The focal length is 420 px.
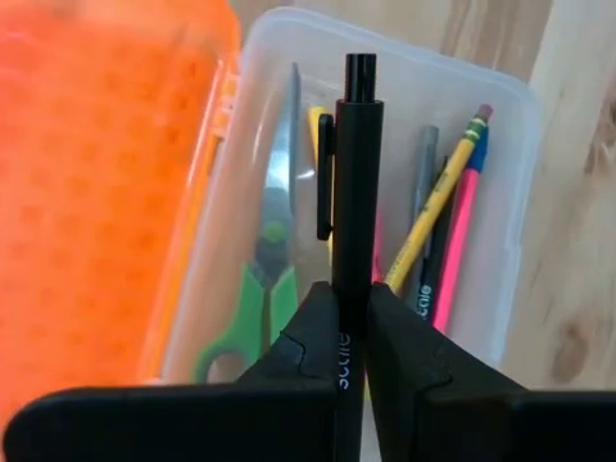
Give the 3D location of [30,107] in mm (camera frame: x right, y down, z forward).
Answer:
(-126, -56, 191)

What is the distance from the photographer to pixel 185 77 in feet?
0.654

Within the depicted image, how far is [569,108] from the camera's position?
0.722ft

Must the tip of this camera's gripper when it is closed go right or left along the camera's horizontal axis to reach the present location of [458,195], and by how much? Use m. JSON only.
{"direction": "right", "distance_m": 0.061}

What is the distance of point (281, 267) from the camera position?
0.625ft

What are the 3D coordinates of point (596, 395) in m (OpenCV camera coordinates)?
(0.025, 0.014, 0.034)

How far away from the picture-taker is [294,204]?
19.8 cm

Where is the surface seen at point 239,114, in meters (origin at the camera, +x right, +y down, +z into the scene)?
(-0.029, -0.049, 0.178)

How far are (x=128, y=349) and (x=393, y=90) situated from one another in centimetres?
17.8

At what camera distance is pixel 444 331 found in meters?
0.206

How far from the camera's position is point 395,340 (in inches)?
2.96

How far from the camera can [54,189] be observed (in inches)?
7.53

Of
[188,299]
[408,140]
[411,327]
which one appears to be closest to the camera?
[411,327]

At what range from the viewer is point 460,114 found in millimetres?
212

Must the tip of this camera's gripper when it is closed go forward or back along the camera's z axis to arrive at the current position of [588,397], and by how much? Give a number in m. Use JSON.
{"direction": "back", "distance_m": 0.075}

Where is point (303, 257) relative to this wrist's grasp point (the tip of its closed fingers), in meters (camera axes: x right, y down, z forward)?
(-0.016, -0.008, 0.087)

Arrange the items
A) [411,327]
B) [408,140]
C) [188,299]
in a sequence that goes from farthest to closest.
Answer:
[408,140]
[188,299]
[411,327]

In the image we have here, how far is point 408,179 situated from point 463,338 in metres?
0.085

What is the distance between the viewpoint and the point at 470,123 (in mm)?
200

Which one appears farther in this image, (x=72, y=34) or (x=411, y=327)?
(x=72, y=34)

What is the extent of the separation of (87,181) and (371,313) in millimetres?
159

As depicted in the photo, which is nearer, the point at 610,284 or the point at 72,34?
the point at 72,34

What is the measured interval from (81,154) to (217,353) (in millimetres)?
110

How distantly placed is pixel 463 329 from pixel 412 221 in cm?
6.2

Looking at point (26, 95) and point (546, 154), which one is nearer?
point (26, 95)

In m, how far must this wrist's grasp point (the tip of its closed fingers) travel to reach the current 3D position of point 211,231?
0.098

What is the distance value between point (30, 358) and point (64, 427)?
0.188 m
